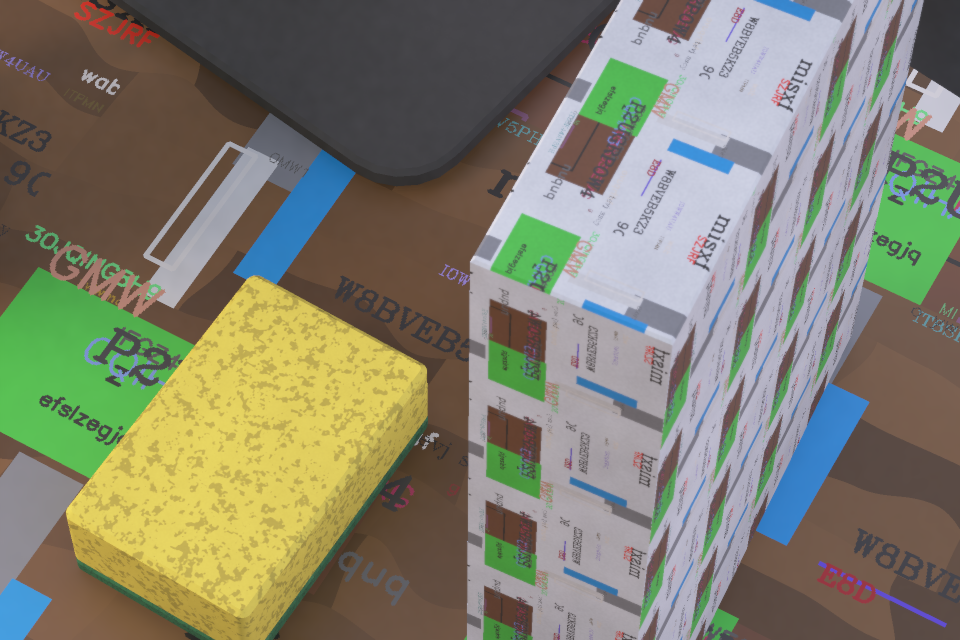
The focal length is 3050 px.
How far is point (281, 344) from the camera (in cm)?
100.5
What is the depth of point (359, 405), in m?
0.993
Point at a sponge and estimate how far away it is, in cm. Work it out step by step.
Position in the image: (250, 466)
Edges: (146, 606), (350, 325)
Size in the image = √((350 − 146)² + (606 − 325)²) = 347 px
True size ≈ 11.4 cm
Distance from the camera = focal length × true size ÷ size in the image = 3050 × 11.4 ÷ 347 = 100.2 cm
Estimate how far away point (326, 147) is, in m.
1.086
